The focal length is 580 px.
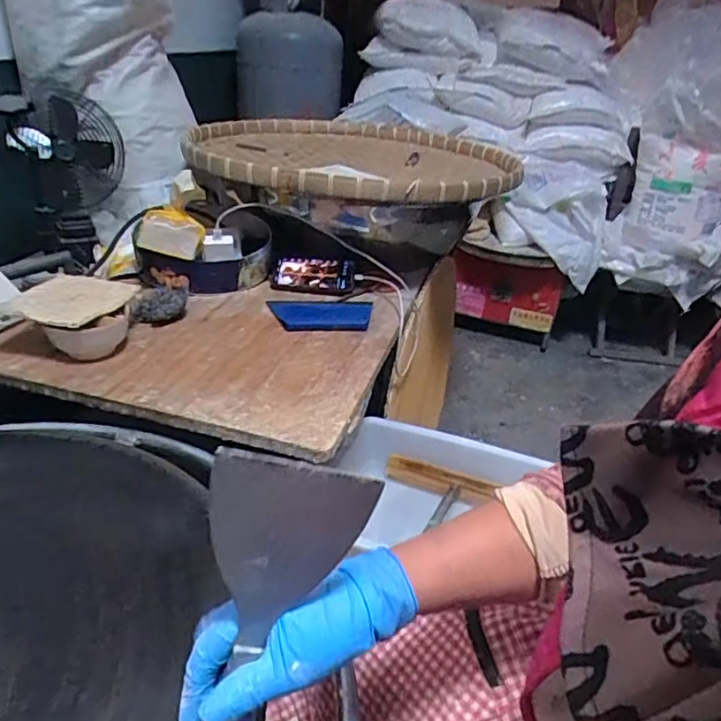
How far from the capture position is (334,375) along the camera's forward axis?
2.808 feet

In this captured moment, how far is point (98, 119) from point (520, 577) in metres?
1.327

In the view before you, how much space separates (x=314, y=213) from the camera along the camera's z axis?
1.152 m

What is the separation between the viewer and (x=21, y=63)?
4.258 ft

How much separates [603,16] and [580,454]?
2.187m

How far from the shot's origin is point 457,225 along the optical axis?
48.42 inches

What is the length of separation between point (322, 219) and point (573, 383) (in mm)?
1160

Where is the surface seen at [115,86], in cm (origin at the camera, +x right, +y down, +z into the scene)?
(-51.7, -57.9, 121.8)

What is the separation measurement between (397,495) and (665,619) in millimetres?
819

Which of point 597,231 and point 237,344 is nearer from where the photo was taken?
point 237,344

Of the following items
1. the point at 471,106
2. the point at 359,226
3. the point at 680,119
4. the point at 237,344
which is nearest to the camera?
the point at 237,344

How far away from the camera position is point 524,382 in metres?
1.934

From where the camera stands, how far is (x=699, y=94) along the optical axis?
164.8cm

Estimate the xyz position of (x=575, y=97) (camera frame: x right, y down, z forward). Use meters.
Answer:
(0.677, -0.827, 1.815)

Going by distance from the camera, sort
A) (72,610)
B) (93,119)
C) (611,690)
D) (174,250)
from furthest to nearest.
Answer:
(93,119)
(174,250)
(72,610)
(611,690)

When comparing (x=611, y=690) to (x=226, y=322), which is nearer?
(x=611, y=690)

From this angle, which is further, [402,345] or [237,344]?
[402,345]

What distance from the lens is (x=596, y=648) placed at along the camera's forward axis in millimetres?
192

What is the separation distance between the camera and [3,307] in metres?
0.846

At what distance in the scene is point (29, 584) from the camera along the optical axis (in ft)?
1.627

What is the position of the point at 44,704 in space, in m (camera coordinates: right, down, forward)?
(-0.223, 0.243, 0.407)

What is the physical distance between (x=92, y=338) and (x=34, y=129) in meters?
0.613

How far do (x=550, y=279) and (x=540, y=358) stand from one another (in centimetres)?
30.4
